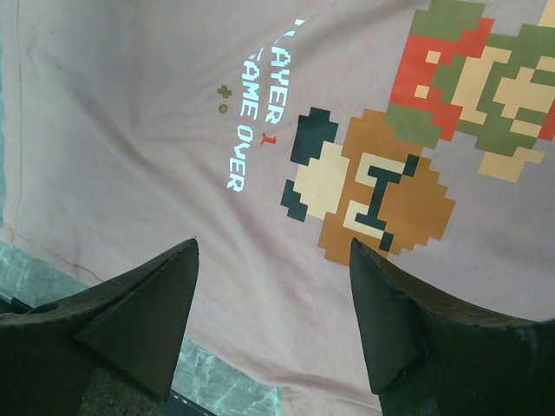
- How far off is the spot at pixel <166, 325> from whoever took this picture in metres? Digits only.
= 0.11
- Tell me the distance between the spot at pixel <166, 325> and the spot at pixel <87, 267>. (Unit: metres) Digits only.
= 0.31
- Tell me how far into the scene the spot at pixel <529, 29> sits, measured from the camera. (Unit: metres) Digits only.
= 0.18
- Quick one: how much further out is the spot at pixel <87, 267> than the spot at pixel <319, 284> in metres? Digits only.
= 0.11
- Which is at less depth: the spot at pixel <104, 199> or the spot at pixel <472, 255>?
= spot at pixel <472, 255>
